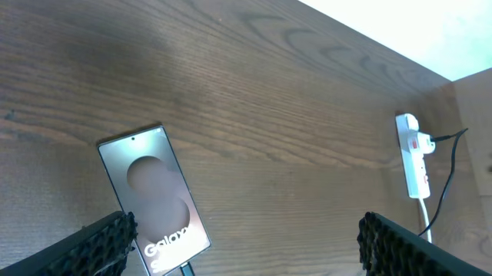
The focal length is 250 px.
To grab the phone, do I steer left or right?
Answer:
The answer is left.
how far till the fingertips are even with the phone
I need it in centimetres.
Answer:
Close to 17.9 cm.
